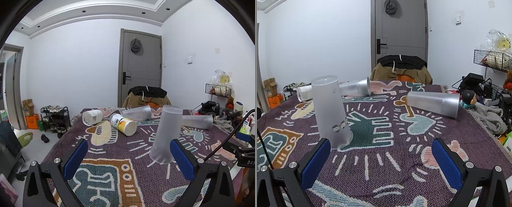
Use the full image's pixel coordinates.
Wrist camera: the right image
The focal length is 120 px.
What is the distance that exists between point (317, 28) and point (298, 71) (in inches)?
32.52

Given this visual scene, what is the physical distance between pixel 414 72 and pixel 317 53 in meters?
1.558

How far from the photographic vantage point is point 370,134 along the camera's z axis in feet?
0.973

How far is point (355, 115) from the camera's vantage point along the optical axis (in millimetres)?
385

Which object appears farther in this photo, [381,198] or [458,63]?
[458,63]

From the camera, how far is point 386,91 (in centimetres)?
59.9

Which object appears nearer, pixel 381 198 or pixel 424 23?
pixel 381 198

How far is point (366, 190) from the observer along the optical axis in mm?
158

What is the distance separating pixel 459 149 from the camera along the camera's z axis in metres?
0.230

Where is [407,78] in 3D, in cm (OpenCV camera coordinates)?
(22.9, -24.3, 116.4)

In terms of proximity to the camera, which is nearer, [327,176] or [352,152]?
[327,176]

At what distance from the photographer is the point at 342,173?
0.609ft

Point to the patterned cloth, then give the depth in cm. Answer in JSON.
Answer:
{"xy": [378, 165], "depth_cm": 21.0}

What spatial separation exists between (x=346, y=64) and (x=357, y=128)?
1664 mm

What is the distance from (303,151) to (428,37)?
6.560 ft

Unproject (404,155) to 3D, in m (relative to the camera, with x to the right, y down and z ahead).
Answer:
(0.041, 0.105, 0.229)

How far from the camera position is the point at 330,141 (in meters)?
0.240

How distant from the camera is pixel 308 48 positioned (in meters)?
1.571
